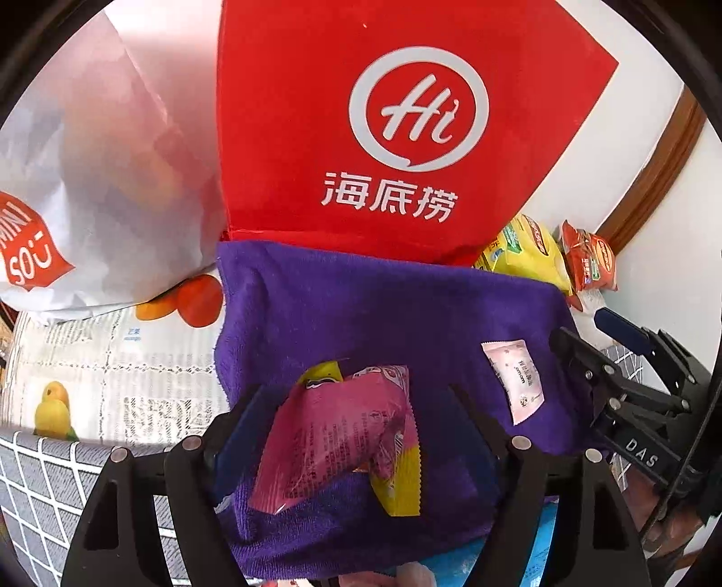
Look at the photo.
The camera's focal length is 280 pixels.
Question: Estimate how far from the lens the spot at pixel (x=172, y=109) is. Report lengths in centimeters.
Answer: 12.5 centimeters.

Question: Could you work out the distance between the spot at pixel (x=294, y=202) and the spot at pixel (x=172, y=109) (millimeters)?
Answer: My estimate is 126 millimeters.

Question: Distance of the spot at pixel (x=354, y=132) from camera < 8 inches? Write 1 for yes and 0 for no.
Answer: 1

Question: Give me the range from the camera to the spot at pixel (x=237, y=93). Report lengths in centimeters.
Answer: Somewhere near 9.7 centimeters.

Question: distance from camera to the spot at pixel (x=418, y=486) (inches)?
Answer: Somewhere near 5.1 inches.

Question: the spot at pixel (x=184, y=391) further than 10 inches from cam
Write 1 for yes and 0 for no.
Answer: 0

